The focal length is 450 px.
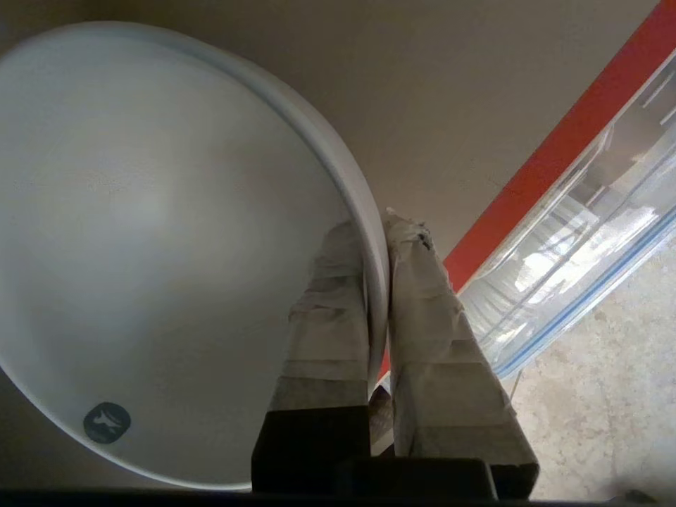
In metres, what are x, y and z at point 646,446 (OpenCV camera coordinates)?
(0.394, 0.247, 0.573)

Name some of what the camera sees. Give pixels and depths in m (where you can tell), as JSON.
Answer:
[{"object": "clear plastic container", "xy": [623, 212]}, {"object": "dish", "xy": [130, 232], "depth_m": 0.148}]

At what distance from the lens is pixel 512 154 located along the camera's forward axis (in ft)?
0.42

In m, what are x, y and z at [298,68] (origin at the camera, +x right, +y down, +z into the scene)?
(-0.012, -0.056, 0.137)

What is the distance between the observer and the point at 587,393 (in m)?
0.57

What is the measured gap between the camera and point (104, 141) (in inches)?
5.14

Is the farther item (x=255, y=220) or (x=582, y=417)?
(x=582, y=417)

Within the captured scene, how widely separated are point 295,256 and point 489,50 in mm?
81

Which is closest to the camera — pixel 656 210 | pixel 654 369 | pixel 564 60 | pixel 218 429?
pixel 564 60

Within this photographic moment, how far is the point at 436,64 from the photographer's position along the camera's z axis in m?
0.12

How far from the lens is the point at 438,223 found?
0.465ft

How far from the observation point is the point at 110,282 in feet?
0.48

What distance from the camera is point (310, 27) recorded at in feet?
0.43

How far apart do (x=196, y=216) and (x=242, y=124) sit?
0.126ft

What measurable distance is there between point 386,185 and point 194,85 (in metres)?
0.06

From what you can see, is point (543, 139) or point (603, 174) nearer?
point (543, 139)

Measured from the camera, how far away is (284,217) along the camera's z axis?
14.3 cm
